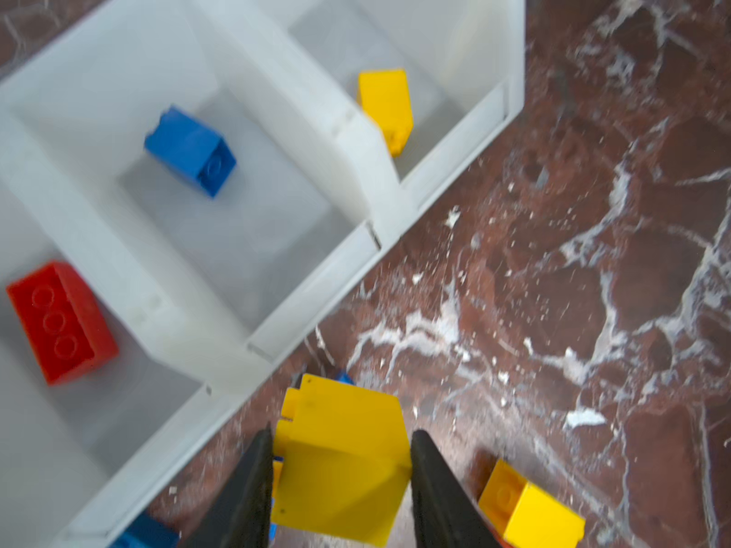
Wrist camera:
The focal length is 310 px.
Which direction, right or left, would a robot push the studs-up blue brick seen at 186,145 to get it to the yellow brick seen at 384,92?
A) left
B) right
B
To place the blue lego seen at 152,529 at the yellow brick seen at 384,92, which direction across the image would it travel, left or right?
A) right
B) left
A
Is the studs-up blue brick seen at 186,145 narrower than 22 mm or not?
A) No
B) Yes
A
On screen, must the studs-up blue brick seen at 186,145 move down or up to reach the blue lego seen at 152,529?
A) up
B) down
B
